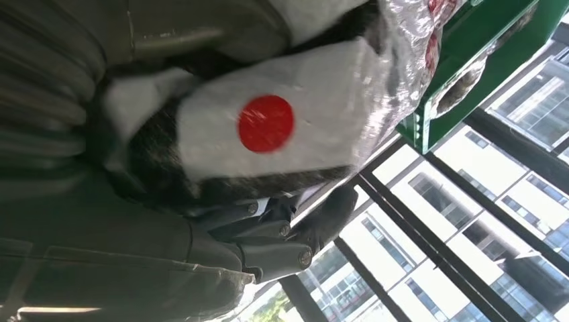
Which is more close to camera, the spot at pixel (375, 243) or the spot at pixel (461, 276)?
The spot at pixel (461, 276).
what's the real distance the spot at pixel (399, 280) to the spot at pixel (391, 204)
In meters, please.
0.61 m.
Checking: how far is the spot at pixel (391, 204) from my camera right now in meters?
2.47 m.
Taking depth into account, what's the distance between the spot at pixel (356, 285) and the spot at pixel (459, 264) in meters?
0.80 m.
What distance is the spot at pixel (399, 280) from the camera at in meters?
2.33 m.
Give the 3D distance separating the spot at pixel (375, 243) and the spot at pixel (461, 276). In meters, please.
0.66 m.
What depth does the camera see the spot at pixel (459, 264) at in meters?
2.15 m.
